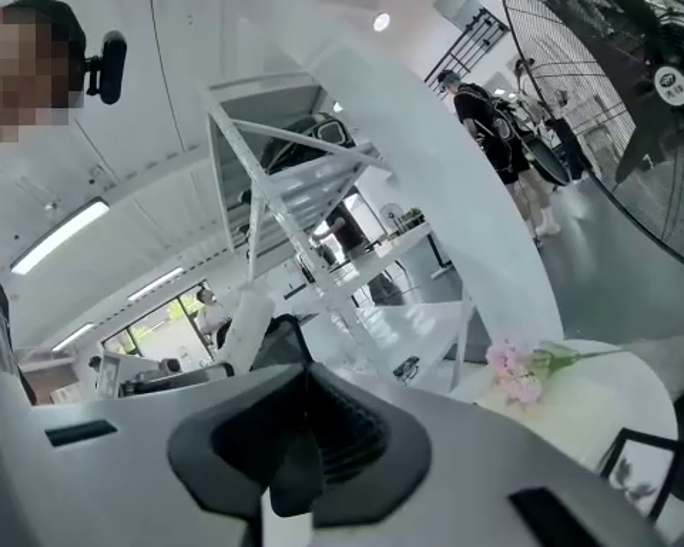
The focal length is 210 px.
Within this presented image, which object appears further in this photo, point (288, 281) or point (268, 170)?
point (288, 281)

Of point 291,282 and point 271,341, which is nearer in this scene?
point 271,341

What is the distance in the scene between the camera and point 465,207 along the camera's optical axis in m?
0.62

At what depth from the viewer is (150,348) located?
3.45 m

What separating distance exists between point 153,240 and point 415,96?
3.63 meters

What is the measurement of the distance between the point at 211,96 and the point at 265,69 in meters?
1.20

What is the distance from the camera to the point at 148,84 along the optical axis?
32.58 inches

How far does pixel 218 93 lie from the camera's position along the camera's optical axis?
58.7cm

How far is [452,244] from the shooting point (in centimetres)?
72.6

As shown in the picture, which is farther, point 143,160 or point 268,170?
point 143,160

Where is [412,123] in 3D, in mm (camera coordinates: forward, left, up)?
(585, -237, 470)

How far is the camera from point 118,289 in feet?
8.15

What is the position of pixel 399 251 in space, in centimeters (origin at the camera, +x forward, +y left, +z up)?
(72.5, -19.7, 7.4)

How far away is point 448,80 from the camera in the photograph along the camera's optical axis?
1.40 metres

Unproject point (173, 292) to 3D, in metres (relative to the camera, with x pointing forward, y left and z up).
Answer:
(3.764, 3.574, -0.469)

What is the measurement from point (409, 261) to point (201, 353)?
4431 millimetres

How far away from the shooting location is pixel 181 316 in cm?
380.7

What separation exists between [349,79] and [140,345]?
18.587ft

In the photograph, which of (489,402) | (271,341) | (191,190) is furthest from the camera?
(191,190)

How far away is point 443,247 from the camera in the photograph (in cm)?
75.5

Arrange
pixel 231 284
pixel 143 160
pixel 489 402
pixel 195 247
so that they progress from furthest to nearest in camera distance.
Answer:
pixel 231 284 → pixel 195 247 → pixel 143 160 → pixel 489 402

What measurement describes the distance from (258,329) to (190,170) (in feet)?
8.02

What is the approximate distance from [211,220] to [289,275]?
206.6 cm
